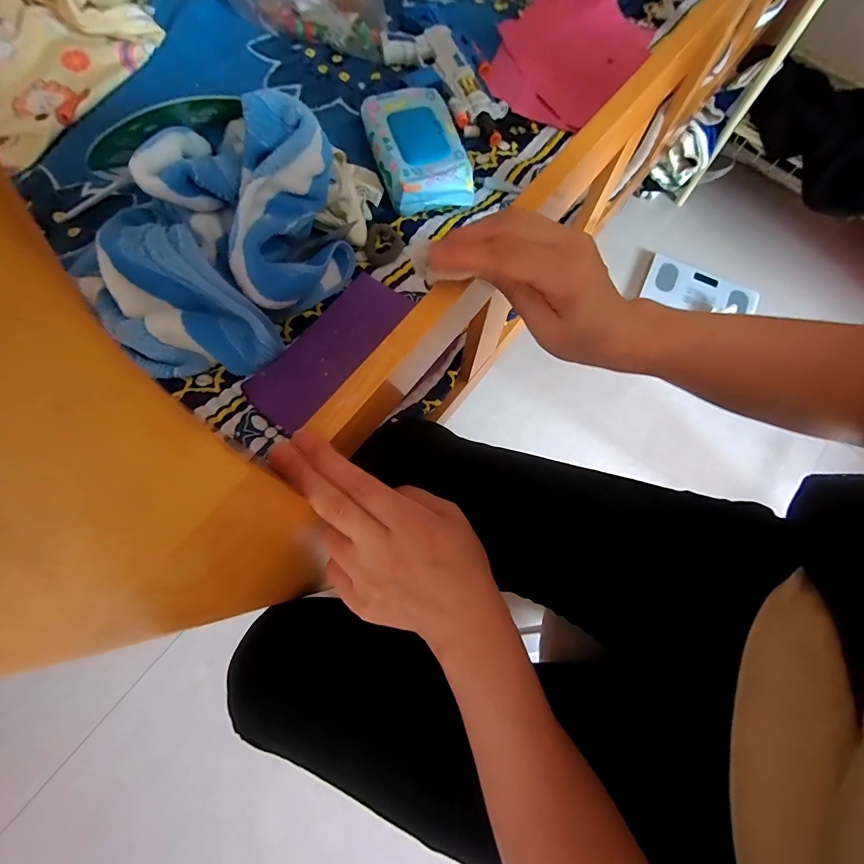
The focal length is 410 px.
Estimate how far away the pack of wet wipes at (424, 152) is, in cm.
54.0
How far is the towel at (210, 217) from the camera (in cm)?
42.1
